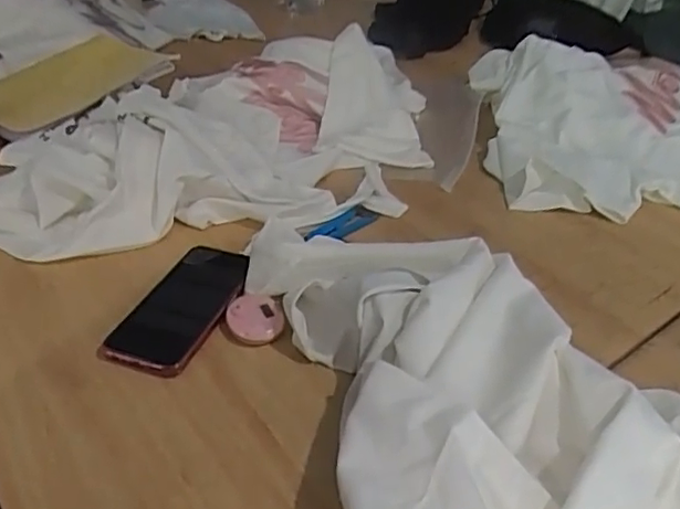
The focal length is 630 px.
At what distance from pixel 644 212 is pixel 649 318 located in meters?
0.18

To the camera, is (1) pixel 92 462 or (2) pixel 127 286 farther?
(2) pixel 127 286

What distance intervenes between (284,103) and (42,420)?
52.0 centimetres

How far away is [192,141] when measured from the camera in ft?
2.38

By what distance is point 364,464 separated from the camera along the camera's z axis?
40.9cm

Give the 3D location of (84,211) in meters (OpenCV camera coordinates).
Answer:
(-0.285, -0.048, 0.708)

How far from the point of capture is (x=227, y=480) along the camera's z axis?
1.512 feet

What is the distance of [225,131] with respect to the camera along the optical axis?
76.8 centimetres

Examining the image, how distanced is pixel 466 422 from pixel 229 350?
229 millimetres

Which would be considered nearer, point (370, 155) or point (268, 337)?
point (268, 337)

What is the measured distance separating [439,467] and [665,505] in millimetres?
161

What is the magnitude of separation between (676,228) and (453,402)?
423 millimetres

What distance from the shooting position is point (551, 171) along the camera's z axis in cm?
74.2

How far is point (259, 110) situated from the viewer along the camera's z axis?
0.84m

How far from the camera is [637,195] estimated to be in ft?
2.42

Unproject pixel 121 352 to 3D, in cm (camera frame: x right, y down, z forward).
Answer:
(-18.8, 8.5, 54.4)

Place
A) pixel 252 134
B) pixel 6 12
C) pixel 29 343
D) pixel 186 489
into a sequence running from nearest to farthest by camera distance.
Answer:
pixel 186 489
pixel 29 343
pixel 252 134
pixel 6 12

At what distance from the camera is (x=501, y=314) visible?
519mm

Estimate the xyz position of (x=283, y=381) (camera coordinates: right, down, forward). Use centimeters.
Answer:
(-4.8, 10.7, 53.1)

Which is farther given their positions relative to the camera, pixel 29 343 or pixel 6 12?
pixel 6 12

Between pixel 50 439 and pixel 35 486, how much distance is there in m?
0.04

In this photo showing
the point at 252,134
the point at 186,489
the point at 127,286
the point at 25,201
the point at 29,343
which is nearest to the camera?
the point at 186,489

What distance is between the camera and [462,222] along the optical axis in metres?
0.73
